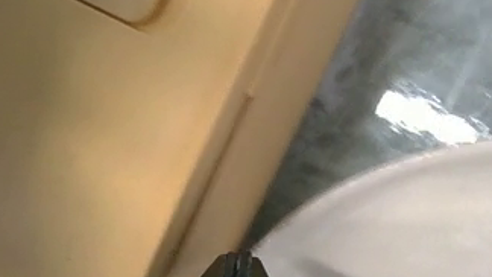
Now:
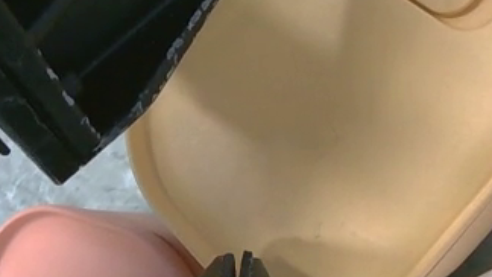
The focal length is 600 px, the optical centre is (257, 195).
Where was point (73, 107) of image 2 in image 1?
moved
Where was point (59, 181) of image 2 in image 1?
moved
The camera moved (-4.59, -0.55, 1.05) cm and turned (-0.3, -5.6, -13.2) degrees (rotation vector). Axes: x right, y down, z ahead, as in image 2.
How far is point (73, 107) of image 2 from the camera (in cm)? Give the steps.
Same point in image 1: it moved, so can't triangulate
Depth by eye ≈ 9.1 cm
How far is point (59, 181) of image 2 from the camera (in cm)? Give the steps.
Same point in image 1: it moved, so can't triangulate
Depth by eye ≈ 9.8 cm
